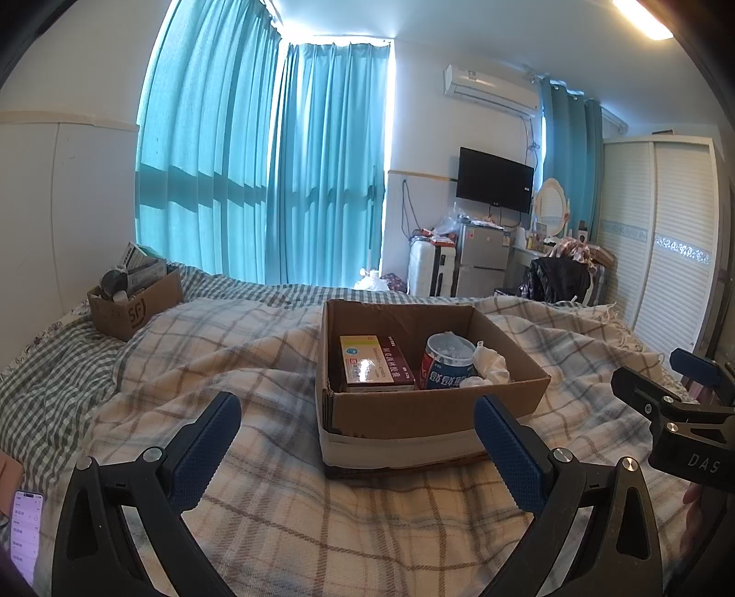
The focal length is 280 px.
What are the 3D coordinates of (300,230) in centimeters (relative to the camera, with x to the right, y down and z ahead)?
(-47.2, -70.5, 226.6)

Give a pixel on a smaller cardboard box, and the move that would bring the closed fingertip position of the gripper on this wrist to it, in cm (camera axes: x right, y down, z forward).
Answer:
(133, 303), offset (-43.9, -5.7, 29.9)

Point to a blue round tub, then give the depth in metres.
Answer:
[448, 363], 0.289 metres

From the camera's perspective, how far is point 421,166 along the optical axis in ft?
6.526

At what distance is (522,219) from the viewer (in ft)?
6.797

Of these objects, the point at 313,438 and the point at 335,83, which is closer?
the point at 313,438

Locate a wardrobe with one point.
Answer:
(662, 257)

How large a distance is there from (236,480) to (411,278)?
206.7cm

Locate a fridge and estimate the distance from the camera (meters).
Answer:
[478, 262], 1.882 meters

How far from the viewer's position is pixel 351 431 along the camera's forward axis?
20.3cm

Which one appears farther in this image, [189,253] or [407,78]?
[407,78]

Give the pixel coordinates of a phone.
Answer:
(25, 533)

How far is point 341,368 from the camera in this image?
0.317m

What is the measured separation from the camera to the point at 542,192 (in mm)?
1911

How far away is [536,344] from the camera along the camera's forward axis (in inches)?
16.67

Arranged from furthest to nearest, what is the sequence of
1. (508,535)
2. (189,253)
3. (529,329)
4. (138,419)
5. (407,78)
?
(407,78), (189,253), (529,329), (138,419), (508,535)

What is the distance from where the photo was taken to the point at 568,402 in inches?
11.89

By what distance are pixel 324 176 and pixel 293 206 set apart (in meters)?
0.362

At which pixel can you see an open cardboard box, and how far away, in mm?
[441,409], 206 mm

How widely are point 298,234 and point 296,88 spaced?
133.5 cm

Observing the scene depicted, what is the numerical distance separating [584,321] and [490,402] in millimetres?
478

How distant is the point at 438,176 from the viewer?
79.33 inches

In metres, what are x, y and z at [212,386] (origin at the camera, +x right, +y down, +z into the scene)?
(-0.150, 0.074, 0.259)
